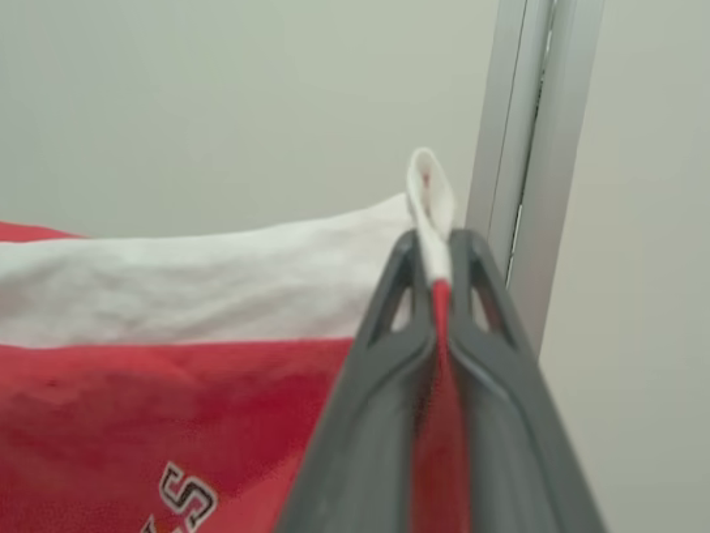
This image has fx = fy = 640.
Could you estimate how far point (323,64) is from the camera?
46.6 cm
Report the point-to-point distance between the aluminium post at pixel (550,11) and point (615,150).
10.2 cm
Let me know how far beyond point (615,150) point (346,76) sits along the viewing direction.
6.3 cm
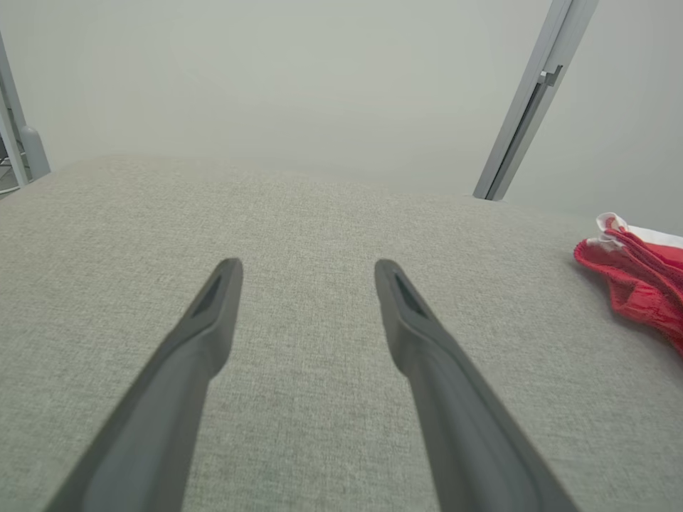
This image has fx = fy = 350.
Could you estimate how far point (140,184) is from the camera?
34.4 cm
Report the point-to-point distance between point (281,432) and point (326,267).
12.6 cm
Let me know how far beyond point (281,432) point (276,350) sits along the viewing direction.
3.4 cm
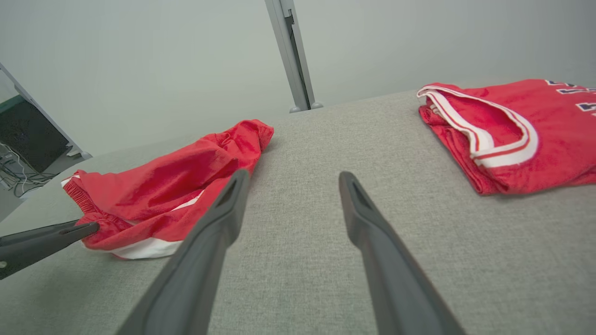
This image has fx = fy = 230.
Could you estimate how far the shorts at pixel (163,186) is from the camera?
24.6 cm
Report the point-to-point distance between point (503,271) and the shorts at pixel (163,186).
30.6 cm
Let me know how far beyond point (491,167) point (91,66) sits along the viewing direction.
52.4 cm
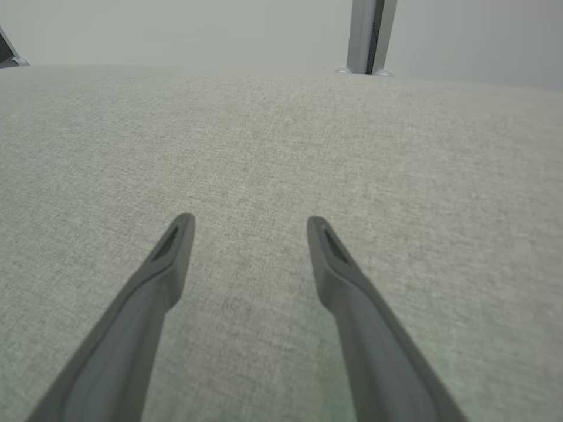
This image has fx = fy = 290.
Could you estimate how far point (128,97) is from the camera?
24.3 cm
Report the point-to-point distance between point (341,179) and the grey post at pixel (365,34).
43.8 cm
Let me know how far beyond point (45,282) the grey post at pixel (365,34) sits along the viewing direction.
36.1 cm
